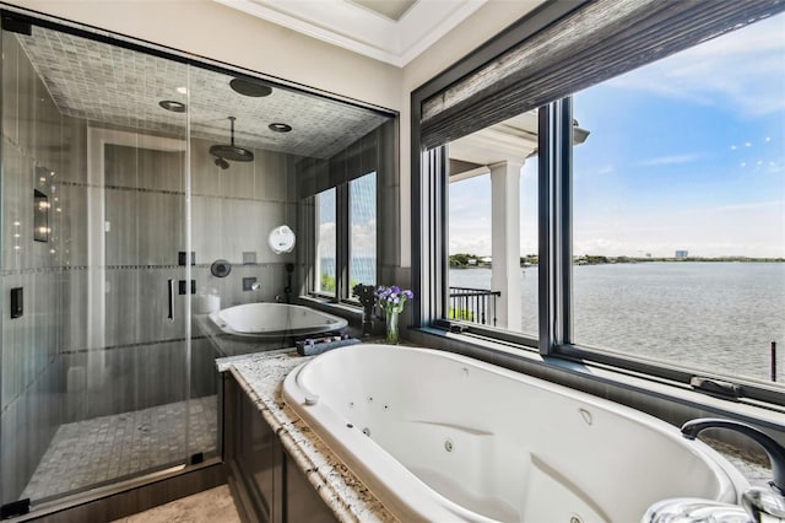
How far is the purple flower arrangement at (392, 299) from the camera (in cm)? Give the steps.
Edges: (375, 299), (412, 299)
Real size ≈ 26.7 cm
Size in pixels = 412 - 375 = 37 px
Focal length ≈ 360 px
Depth = focal length × real size / size in pixels = 360 × 26.7 / 37 = 259.8 cm
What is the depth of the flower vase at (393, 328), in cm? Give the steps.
Edges: (393, 309), (393, 344)
Real size ≈ 24.9 cm
Size in pixels = 344 - 309 = 35 px
Depth = focal length × real size / size in pixels = 360 × 24.9 / 35 = 256.1 cm
